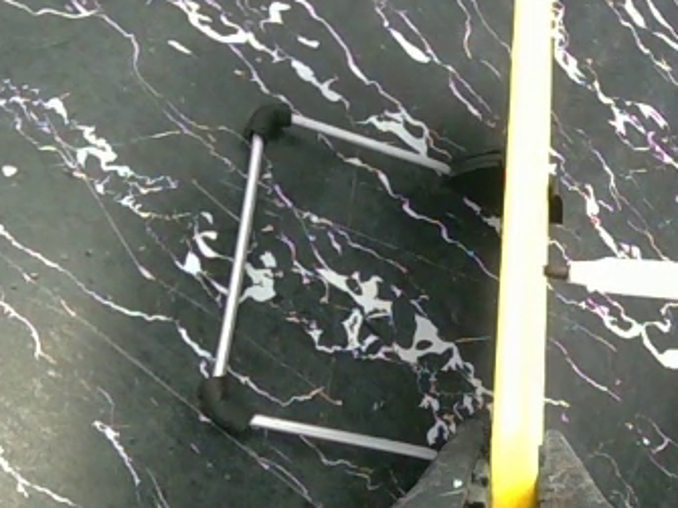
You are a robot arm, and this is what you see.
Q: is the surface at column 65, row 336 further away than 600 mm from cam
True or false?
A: False.
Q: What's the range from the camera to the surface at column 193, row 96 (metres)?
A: Looks like 0.416 m.
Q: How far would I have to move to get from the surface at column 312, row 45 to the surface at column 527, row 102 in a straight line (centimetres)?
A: They're about 33.2 cm apart.
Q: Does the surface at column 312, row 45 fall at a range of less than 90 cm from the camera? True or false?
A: True.
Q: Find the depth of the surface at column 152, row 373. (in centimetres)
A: The surface at column 152, row 373 sits about 35.2 cm away.
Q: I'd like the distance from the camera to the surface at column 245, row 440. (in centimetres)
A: Approximately 35.6 cm.
